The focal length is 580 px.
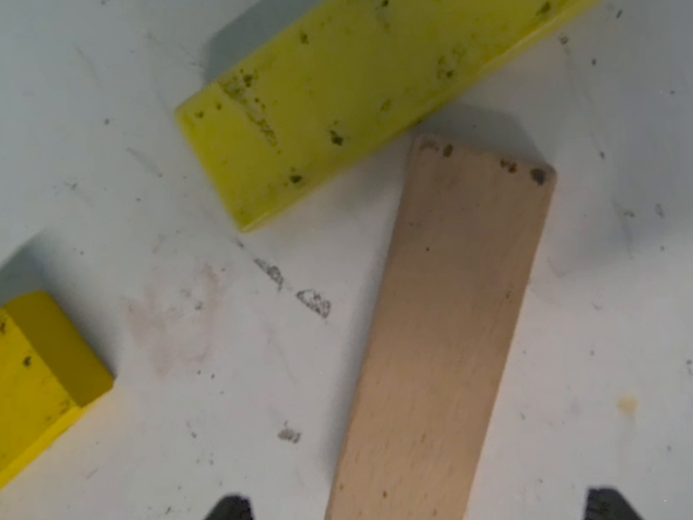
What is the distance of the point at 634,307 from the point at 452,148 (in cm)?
5.4

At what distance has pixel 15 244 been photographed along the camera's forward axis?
16.0cm

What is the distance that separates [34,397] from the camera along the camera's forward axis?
0.15m

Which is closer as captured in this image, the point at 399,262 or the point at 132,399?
the point at 399,262

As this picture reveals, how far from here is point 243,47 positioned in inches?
5.39

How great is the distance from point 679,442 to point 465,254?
0.07 m

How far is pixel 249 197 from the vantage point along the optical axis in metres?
0.13

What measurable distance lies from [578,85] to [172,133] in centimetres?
9.6

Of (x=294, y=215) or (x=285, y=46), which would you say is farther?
(x=294, y=215)

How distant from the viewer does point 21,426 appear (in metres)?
0.15

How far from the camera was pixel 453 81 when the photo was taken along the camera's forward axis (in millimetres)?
114

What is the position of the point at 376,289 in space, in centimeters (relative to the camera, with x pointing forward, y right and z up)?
(14.1, 0.8, -0.6)

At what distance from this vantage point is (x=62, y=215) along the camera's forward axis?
15.5 centimetres

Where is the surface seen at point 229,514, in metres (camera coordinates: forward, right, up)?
(0.095, -0.017, -0.035)

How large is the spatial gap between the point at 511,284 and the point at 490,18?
5.1 centimetres

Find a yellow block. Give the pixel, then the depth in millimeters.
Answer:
(394, 34), 115 millimeters

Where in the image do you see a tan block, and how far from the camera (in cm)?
(443, 357), 12.6 cm

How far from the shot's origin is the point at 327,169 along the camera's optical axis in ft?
0.41

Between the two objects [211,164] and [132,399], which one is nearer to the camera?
[211,164]
